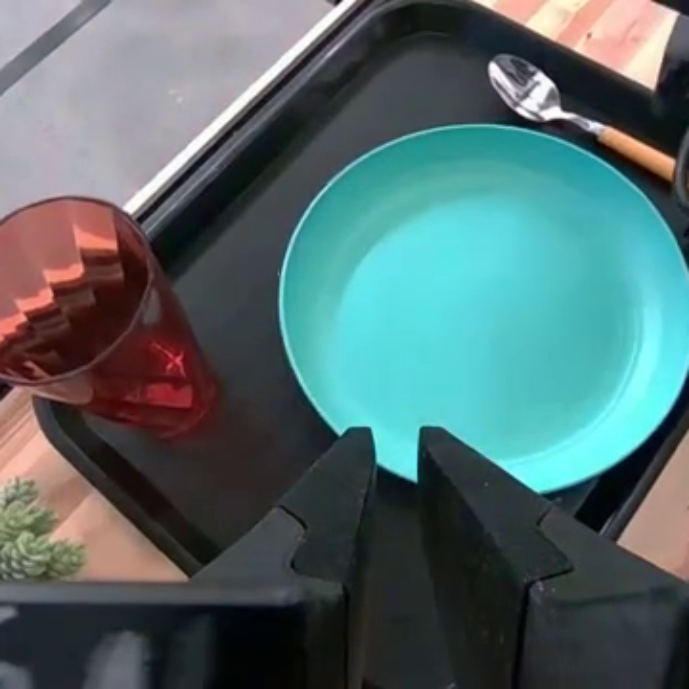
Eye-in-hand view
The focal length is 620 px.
the spoon at (552,106) position wrt fingertips (m; use signs: + is right and down and forward):
[0.144, -0.070, 0.404]
